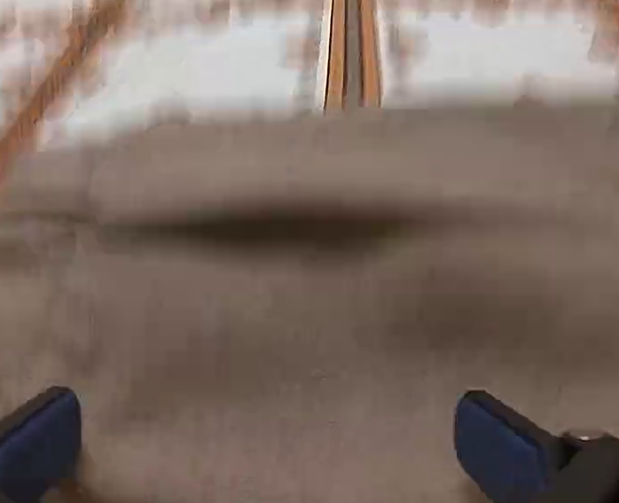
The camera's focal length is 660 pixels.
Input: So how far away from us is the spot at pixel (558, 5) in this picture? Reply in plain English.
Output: Seen from the camera, the spot at pixel (558, 5) lies at a depth of 45.3 cm.
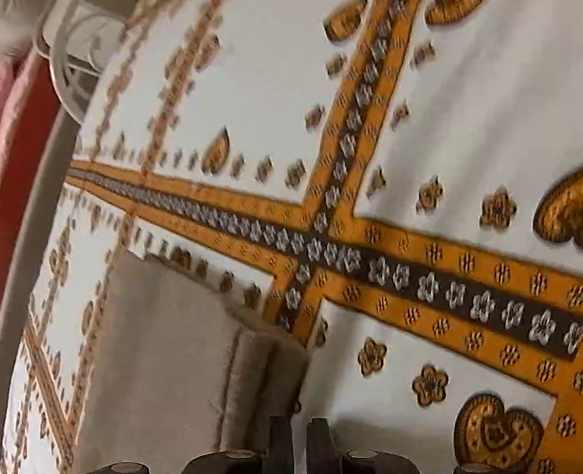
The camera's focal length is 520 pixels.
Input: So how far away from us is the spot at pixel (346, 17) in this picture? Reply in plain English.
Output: Seen from the camera, the spot at pixel (346, 17) lies at a depth of 23.0 cm.
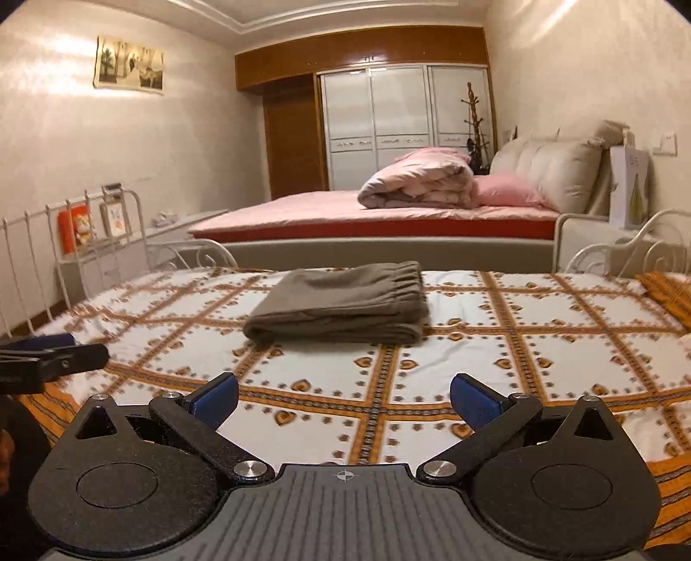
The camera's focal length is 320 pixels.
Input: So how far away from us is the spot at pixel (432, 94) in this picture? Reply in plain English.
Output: Seen from the camera, the spot at pixel (432, 94) lies at a depth of 336.0 cm.
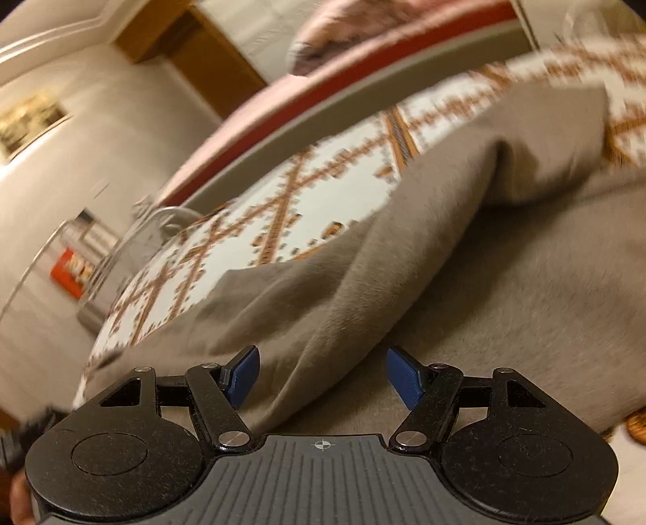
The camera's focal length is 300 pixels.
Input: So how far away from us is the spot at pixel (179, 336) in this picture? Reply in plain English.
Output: Seen from the camera, the spot at pixel (179, 336) lies at a depth of 34.6 cm.
